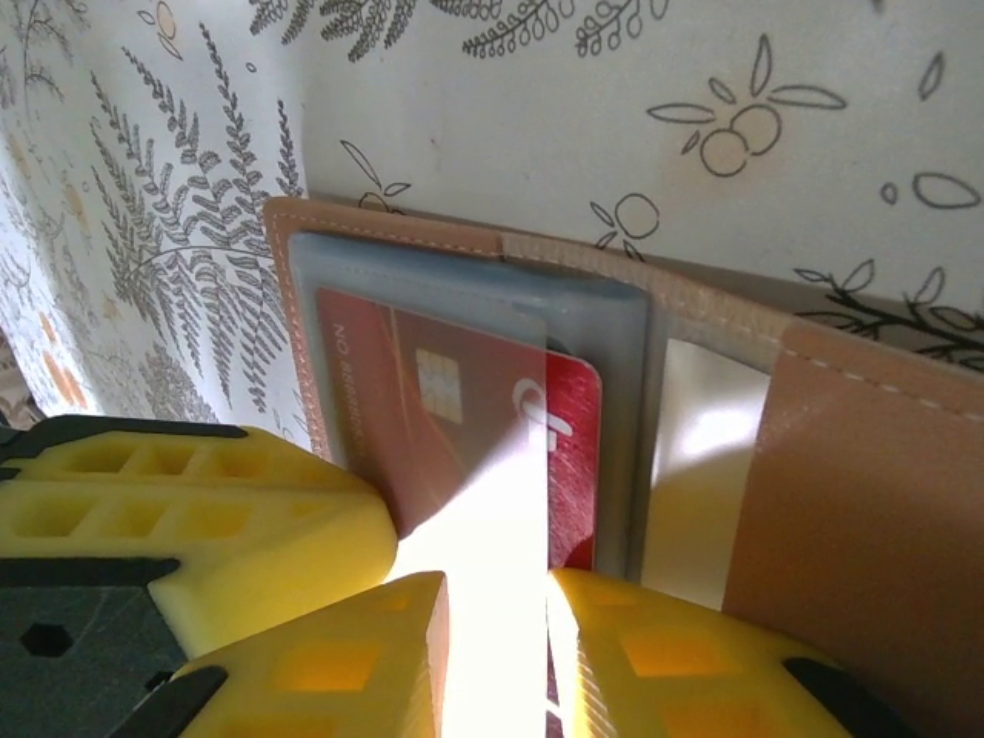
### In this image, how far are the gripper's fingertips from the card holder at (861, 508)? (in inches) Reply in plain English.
Straight-line range from the fingertips to the card holder at (861, 508): 2.1in.

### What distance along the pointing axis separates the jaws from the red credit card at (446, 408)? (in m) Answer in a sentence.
The along-axis distance from the fingertips to the red credit card at (446, 408) works out to 0.011m.

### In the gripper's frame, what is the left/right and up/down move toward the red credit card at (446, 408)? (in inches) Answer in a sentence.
In the gripper's own frame, pointing the fingers straight at the red credit card at (446, 408) calls for a shift of 0.3in left and 1.1in up.

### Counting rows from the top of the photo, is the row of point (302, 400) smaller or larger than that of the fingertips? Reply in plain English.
The row number is smaller for point (302, 400).

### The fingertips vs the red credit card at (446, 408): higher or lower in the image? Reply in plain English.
The fingertips are lower in the image.

